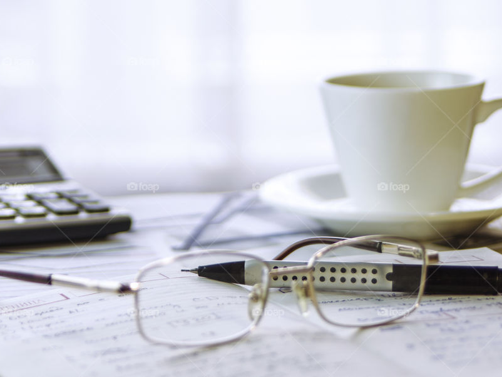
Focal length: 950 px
How far from the camera would you say the white saucer is?
[A] 45.0cm
[B] 75.8cm
[C] 26.8cm
A

From the camera, how far is the white coffee cup?
[A] 45.6cm
[B] 5.7cm
[C] 22.9cm
[D] 11.5cm
A

What is the depth value of the eyeglass lens at (199, 301)?
[A] 18.9cm
[B] 37.2cm
B

Say the depth of the white pen grip.
[A] 23.7cm
[B] 38.9cm
B

Order the black pen and the spot at (437, 221) by distance to the camera: which is closest?
[A] the black pen
[B] the spot at (437, 221)
A

depth check: the eyeglasses vs the spot at (380, 129), which is farther
[A] the spot at (380, 129)
[B] the eyeglasses
A

I'd like the distance from the camera to the spot at (189, 292).
[A] 109.5cm
[B] 64.6cm
[C] 38.1cm
C

